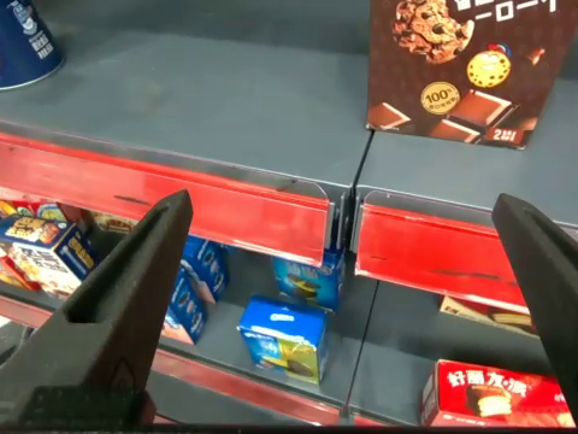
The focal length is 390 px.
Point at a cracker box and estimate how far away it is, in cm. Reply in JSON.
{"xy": [467, 54], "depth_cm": 19.5}
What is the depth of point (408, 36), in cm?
19.7
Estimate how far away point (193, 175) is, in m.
0.239
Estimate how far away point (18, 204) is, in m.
0.578
